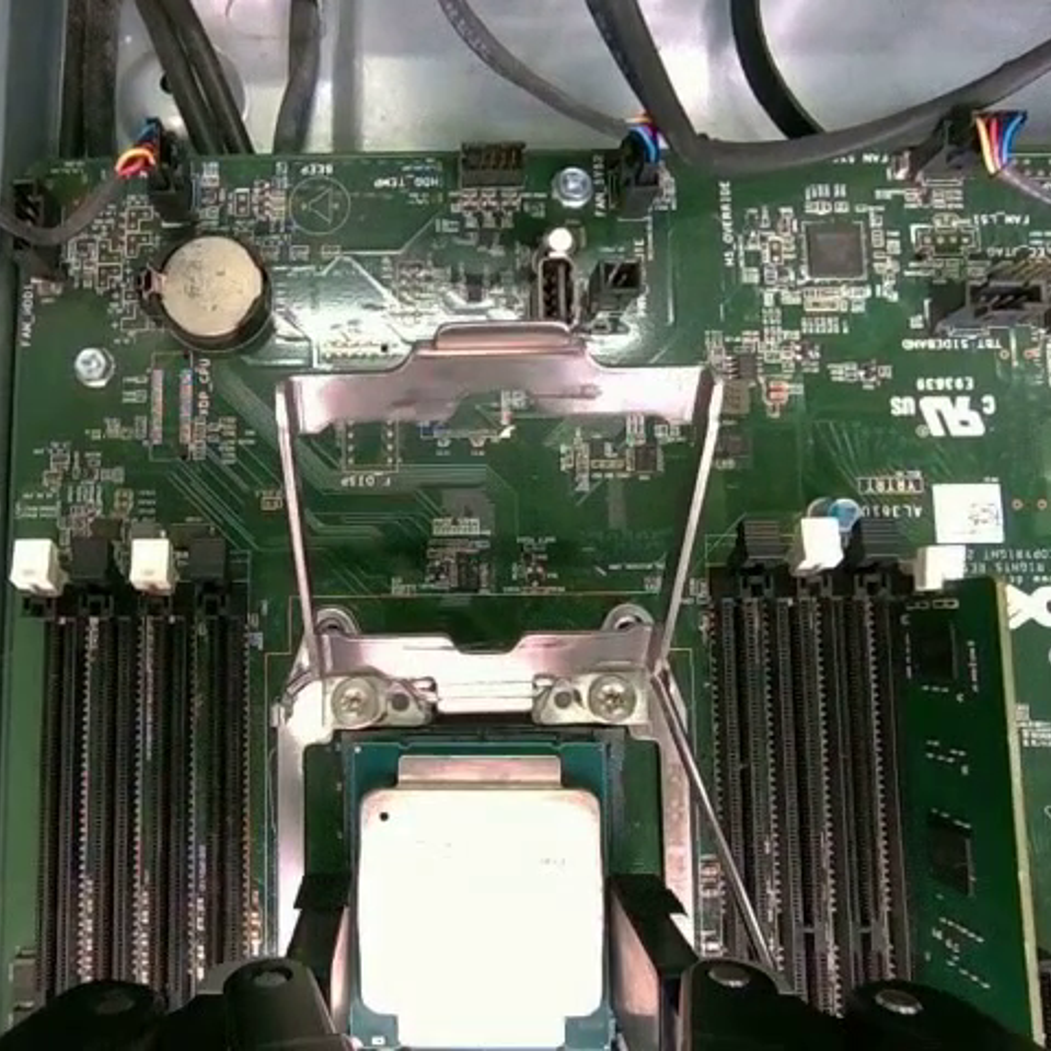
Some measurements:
the chip at (833, 241), width The chip at (833, 241) has a width of 1 centimeter.
